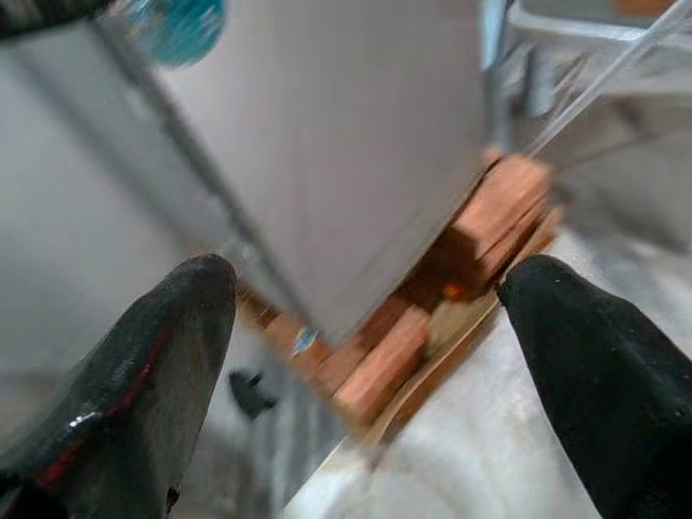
> Find the distance between the surface at (330, 271) and the camera.
(A) 84.7 centimetres (B) 42.1 centimetres (C) 29.7 centimetres (D) 59.7 centimetres
D
> Find the distance between the surface at (220, 217) and the camera.
(A) 26.3 centimetres (B) 51.5 centimetres
B
> Find the distance between the surface at (220, 368) and the camera.
(A) 9.6 centimetres (B) 5.0 centimetres (C) 2.6 centimetres
A
> Find the distance between the surface at (114, 78) and the camera.
(A) 23.4 centimetres (B) 36.9 centimetres
B
> Find the distance between the surface at (358, 30) and the camera.
(A) 46.0 centimetres (B) 28.9 centimetres
A
> Find the distance between the surface at (304, 76) and the camera.
(A) 80.8 centimetres (B) 43.3 centimetres
B
> What distance is there between the surface at (358, 30) and the surface at (330, 271)?
(A) 16.4 centimetres (B) 29.5 centimetres (C) 52.8 centimetres
B
